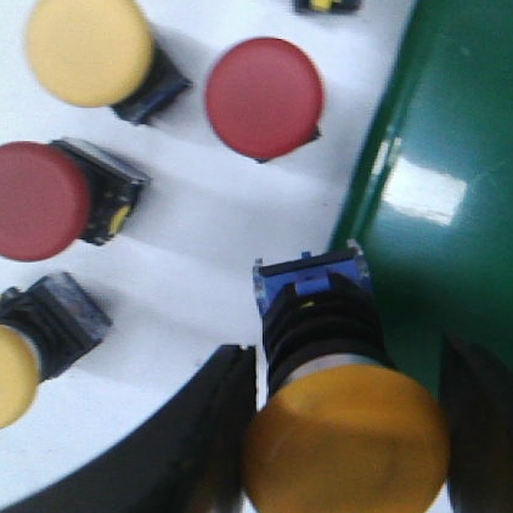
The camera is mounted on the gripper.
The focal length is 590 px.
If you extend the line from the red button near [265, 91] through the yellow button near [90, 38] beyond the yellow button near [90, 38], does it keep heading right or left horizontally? left
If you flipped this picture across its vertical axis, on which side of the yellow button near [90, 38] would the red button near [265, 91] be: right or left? left
